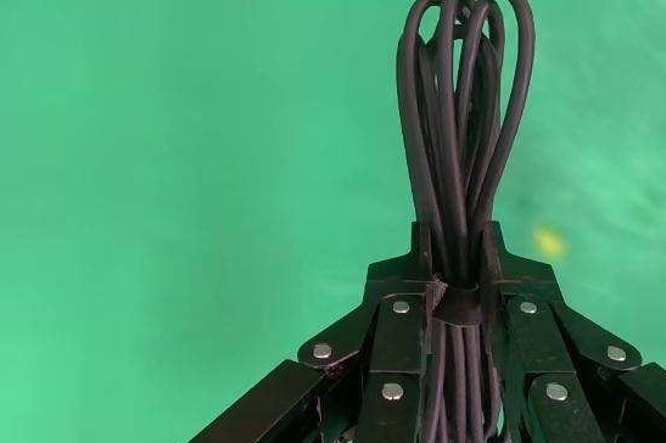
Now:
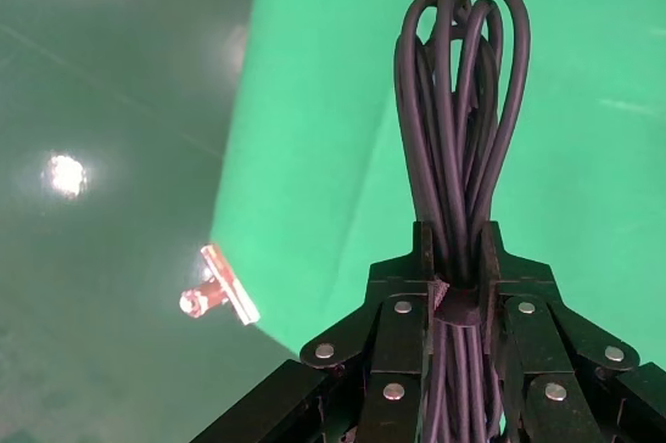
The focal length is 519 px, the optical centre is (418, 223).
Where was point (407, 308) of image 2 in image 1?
on the gripper
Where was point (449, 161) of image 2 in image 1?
moved
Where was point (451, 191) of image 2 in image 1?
moved
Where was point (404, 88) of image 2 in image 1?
moved
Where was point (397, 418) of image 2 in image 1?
on the gripper
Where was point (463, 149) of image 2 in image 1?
moved
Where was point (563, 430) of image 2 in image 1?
on the gripper
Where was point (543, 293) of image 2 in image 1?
on the gripper
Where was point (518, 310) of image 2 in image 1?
on the gripper
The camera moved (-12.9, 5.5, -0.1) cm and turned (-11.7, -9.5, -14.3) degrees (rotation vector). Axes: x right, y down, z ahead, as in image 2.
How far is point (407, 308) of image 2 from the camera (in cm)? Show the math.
In image 1: it moves with the camera, so can't triangulate
Depth by eye ~ 11.9 cm
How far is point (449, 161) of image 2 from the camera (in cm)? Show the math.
In image 1: it moved, so can't triangulate
Depth by eye ~ 14.8 cm
